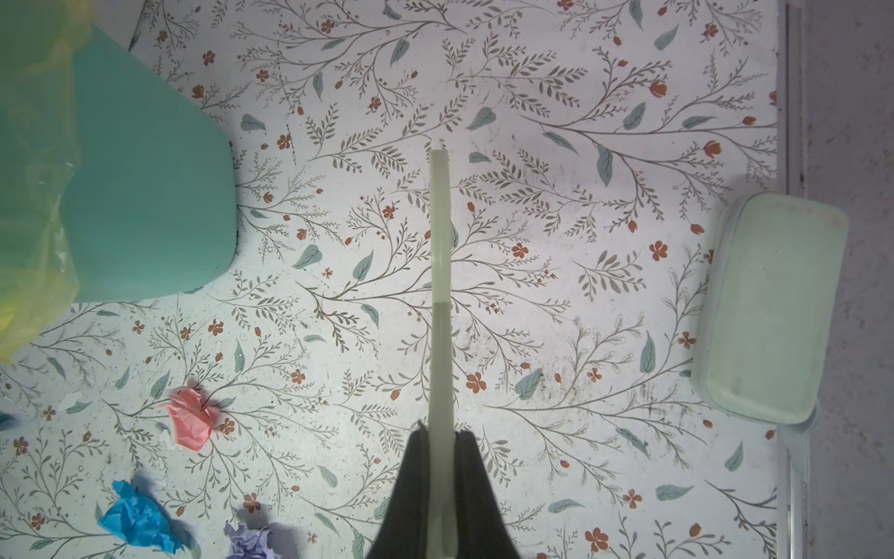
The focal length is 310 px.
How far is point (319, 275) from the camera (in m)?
0.33
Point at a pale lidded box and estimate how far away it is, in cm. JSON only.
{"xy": [768, 310], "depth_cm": 23.9}
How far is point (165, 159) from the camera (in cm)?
25.3
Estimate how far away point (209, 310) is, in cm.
33.5
